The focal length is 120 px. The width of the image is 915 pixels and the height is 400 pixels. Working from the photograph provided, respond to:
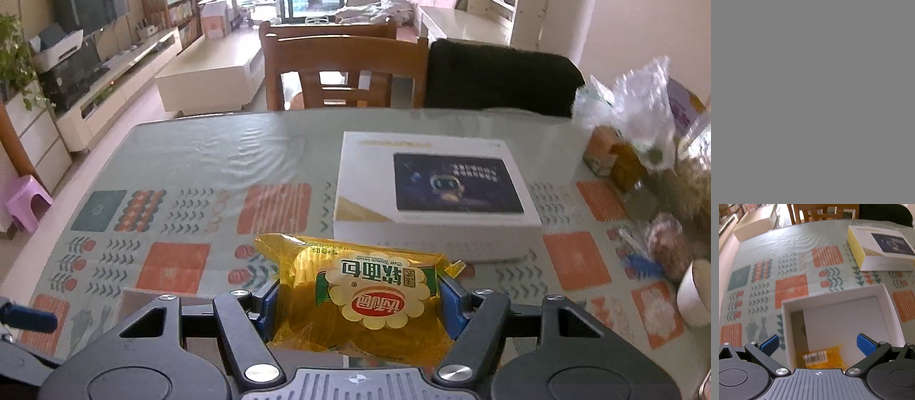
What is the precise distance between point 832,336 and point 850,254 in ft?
0.978

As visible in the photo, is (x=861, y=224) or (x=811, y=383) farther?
(x=861, y=224)

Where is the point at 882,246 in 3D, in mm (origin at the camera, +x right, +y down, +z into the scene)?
(209, -179, 320)

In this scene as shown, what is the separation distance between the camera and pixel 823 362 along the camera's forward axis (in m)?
0.219

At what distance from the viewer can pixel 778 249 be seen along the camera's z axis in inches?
17.46

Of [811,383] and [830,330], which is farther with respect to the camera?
[830,330]

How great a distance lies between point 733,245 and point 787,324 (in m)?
2.308

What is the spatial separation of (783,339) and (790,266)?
245 mm

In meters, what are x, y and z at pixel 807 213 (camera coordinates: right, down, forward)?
(-0.060, -0.537, 0.593)

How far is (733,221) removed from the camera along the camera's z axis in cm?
174.8

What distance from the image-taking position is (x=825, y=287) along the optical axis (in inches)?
14.29

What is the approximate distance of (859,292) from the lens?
0.939 ft

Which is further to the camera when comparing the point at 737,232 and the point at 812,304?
the point at 737,232

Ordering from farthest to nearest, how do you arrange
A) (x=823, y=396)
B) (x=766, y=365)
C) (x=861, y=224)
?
1. (x=861, y=224)
2. (x=766, y=365)
3. (x=823, y=396)

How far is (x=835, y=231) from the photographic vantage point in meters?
0.475

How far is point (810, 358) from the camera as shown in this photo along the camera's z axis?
0.227 meters

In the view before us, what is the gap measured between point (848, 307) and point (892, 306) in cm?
11.5

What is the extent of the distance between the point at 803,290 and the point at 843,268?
0.155 metres

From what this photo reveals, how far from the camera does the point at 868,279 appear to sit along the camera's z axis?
36.0cm

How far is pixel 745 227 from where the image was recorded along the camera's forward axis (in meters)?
1.502

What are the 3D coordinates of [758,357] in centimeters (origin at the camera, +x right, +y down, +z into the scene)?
(-4.0, 3.7, 6.9)

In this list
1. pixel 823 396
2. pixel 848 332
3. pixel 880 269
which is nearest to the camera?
pixel 823 396

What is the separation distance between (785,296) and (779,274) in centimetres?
9.2
